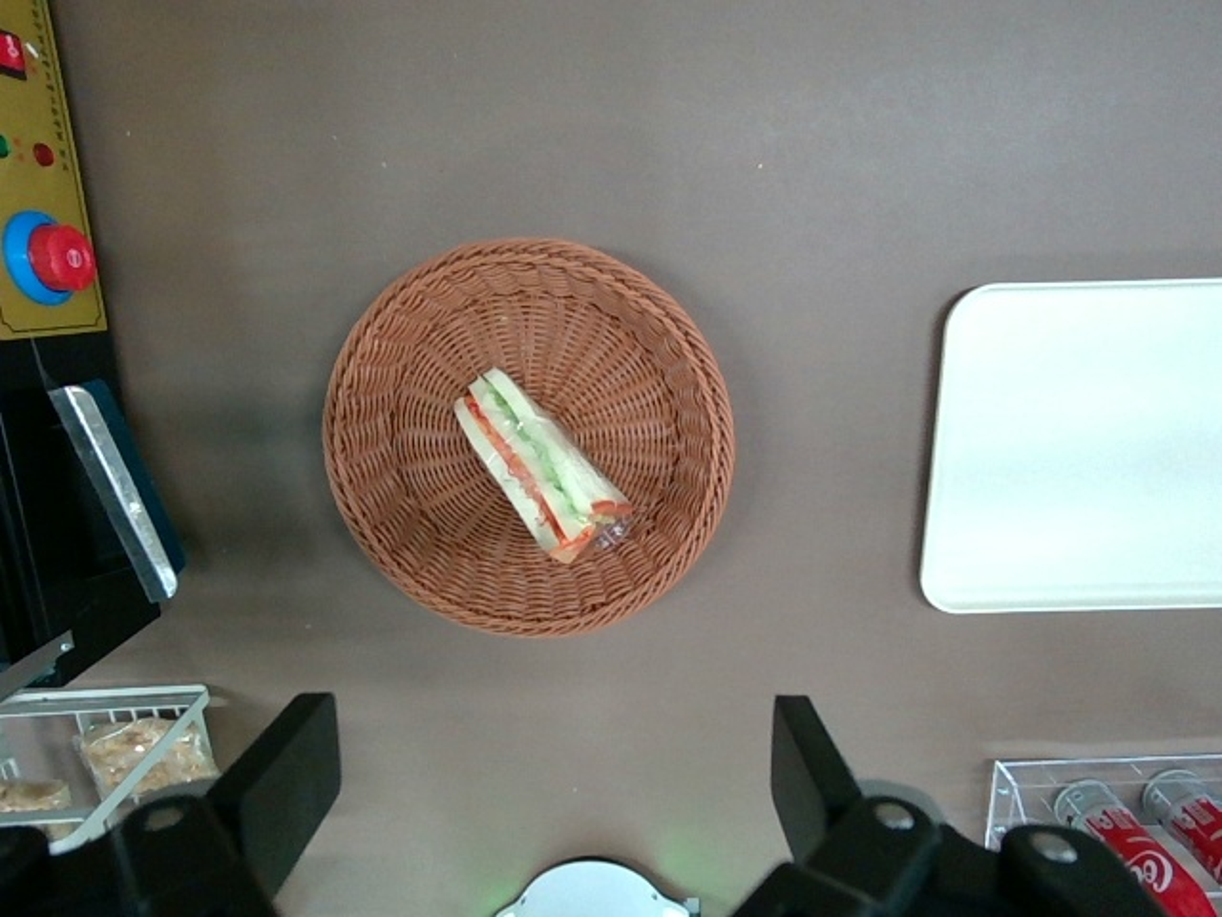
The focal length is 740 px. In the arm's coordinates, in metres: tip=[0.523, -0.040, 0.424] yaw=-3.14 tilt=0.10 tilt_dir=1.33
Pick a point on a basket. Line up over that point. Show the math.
Basket: pixel (583, 333)
Where the gripper would land: (608, 399)
Error right in the picture ≈ -0.018 m
Error up in the picture ≈ 0.049 m
Picture right, in the arm's axes = (cos(yaw), sin(yaw)) = (cos(-3.14), sin(-3.14)) = (-1.000, -0.002)
Picture up, in the arm's axes = (-sin(yaw), cos(yaw)) = (0.002, -1.000)
Move = error right * picture right + error up * picture up = -0.018 * (-1.000, -0.002) + 0.049 * (0.002, -1.000) = (0.018, -0.049) m
Goal = tip + move = (0.523, -0.040) + (0.018, -0.049) = (0.541, -0.089) m
Length of the move = sqrt(0.018^2 + (-0.049)^2) = 0.052 m
Lined up before moving (within 0.02 m)? 0.052 >= 0.02, so no
